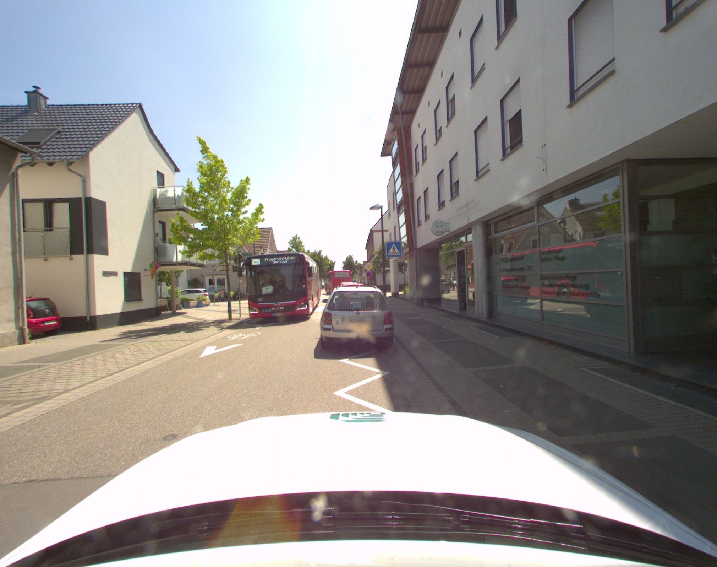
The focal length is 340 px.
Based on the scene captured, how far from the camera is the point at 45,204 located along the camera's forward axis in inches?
666

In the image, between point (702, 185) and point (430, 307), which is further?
point (430, 307)

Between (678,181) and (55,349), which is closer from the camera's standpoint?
(678,181)

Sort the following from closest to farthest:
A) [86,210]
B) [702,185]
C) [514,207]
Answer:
[702,185], [514,207], [86,210]

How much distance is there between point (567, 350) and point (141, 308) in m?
18.2

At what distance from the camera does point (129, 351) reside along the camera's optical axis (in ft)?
29.3

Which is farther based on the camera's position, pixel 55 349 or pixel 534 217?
pixel 55 349

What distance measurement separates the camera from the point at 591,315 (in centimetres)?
645

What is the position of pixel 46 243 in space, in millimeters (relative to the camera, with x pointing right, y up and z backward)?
(-12558, 1601, -13626)

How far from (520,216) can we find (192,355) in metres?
8.79

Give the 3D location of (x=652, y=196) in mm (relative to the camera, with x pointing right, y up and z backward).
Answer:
(6317, 1849, -7509)

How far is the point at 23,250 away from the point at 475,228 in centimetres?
1446

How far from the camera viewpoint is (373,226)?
176 feet

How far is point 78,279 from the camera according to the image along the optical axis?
13.7 meters

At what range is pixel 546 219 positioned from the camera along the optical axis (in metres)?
7.97

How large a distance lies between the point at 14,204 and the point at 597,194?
16.4 metres

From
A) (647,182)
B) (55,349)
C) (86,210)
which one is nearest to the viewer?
(647,182)

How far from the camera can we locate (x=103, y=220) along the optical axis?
14544mm

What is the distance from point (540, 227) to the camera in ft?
26.8

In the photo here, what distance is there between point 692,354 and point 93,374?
10.3 meters

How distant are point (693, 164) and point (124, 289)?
19.4 m

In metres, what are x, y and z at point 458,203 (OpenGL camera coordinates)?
(3.49, 2.79, -12.11)

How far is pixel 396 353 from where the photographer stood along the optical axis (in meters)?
7.45
